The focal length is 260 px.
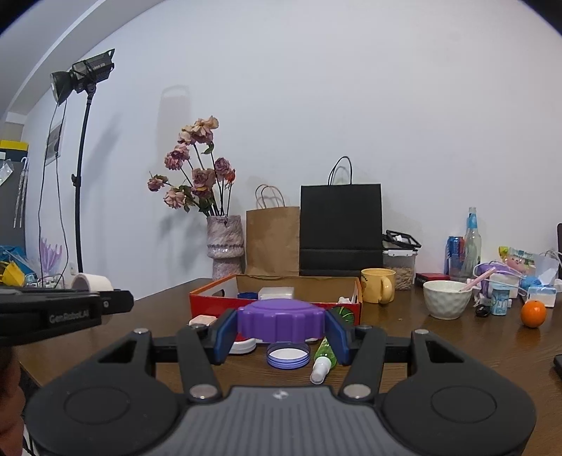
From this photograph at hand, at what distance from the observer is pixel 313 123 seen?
0.856m

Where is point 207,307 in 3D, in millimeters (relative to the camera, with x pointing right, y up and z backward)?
(-143, -103, -481)

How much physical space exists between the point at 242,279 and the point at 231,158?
517 mm

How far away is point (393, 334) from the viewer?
436mm

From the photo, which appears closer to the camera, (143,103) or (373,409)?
(373,409)

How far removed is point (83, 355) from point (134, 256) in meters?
0.946

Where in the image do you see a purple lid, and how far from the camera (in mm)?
(280, 320), 119 mm

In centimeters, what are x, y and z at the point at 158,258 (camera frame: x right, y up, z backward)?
(-57.3, -2.6, -111.6)

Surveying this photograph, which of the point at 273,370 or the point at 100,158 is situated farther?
the point at 100,158

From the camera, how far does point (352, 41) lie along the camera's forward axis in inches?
30.00

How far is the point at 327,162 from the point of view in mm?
862

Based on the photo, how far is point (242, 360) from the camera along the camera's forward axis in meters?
0.369

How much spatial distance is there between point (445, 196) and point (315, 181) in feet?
1.530

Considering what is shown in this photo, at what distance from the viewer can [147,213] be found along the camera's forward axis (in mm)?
1109

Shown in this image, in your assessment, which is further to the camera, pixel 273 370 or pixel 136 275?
pixel 136 275

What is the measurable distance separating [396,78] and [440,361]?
3.379 ft

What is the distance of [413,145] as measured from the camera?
2.516 ft

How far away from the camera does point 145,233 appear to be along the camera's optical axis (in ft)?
3.693
